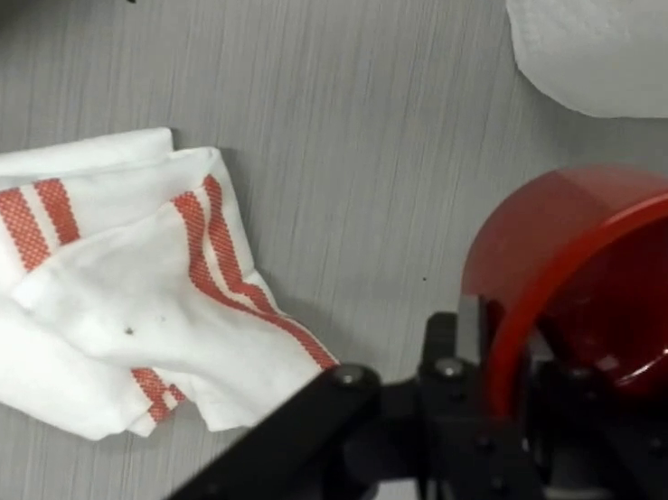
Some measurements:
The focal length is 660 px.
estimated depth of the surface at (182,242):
272 mm
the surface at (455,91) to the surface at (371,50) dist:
54 mm
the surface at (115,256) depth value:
252 mm
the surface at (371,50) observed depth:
334 mm
